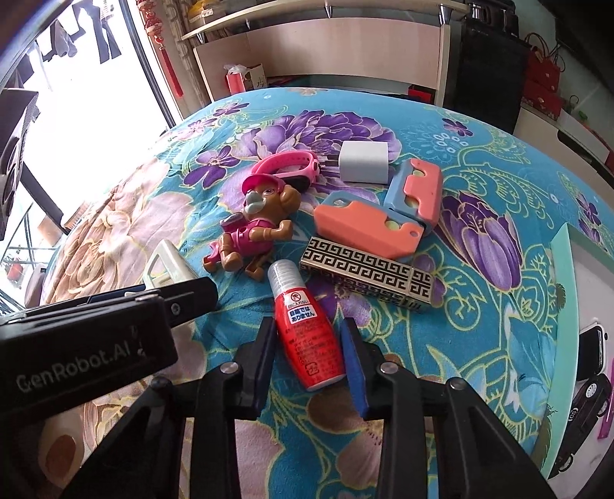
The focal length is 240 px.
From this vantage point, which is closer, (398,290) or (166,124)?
(398,290)

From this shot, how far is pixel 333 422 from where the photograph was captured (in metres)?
0.10

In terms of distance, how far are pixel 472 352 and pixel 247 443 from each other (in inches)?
5.41

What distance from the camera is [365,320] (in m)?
0.13

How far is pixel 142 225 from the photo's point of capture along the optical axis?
0.656 ft

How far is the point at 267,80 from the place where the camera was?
47.37 inches

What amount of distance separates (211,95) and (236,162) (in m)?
1.30

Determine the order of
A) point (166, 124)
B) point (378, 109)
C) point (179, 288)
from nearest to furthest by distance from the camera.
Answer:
point (179, 288) < point (378, 109) < point (166, 124)

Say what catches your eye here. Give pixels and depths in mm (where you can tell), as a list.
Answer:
- mint-rimmed tray (562,276)
- pink strap (286,167)
- red bottle (307,330): 110 mm
- floral bedspread (480,184): 175 mm
- box (368,276): 127 mm
- white charger (365,161): 178 mm

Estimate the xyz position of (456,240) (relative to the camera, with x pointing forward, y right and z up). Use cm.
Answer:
(14.9, 11.2, 1.7)

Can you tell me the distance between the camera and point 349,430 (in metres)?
0.10

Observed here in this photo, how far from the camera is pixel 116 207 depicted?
0.739ft

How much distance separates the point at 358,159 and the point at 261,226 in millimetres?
102

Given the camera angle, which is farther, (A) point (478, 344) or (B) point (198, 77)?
(B) point (198, 77)

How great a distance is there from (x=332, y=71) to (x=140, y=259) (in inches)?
59.49

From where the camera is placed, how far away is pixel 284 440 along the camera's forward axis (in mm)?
97

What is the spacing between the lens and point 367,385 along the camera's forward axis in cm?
7.2

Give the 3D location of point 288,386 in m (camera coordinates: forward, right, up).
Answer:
(0.113, -0.009, -0.065)
